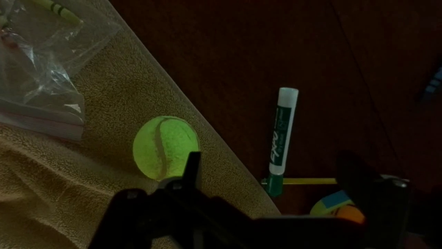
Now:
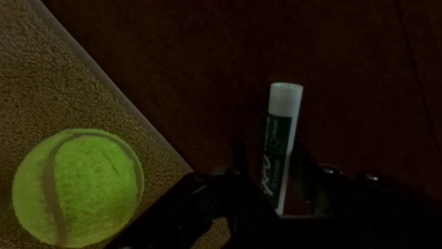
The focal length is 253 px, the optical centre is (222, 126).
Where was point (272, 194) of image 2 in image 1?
[278, 156]
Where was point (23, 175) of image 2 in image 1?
[142, 139]
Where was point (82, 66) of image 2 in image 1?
[163, 80]
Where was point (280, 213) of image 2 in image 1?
[283, 170]
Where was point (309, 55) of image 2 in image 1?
[296, 71]
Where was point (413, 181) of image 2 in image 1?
[369, 149]
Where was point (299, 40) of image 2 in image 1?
[290, 62]
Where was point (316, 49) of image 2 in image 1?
[300, 67]
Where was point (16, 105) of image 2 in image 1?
[123, 104]
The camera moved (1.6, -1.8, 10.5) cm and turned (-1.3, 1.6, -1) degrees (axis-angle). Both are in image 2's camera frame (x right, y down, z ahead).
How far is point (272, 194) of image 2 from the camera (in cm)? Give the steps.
Match in image 1: (278, 156)
Lens distortion: small
Corrected for the turn = (278, 156) rotated by (1.3, -1.6, 1) degrees = (270, 151)
Disparity in y = 151 − 194 = -43 px
Pixels from centre = 151 − 126 = 25 px
Depth = (focal length × move down − pixels from centre × move ahead) ÷ disparity = (253 × (-1.8) − 25 × 10.5) ÷ (-43) = (-455.4 − 262.5) ÷ (-43) = -717.9 ÷ (-43) = 16.7 cm
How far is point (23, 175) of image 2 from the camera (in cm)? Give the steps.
Match in image 1: (142, 139)
Lens distortion: small
Corrected for the turn = (142, 139) rotated by (1.3, -1.6, 1) degrees = (134, 132)
Disparity in x = 134 − 23 = 111 px
Pixels from centre = 134 − 222 = -88 px
Depth = (focal length × move right − pixels from centre × move ahead) ÷ disparity = (253 × 1.6 − (-88) × 10.5) ÷ 111 = (404.8 − (-924)) ÷ 111 = 1328.8 ÷ 111 = 12.0 cm
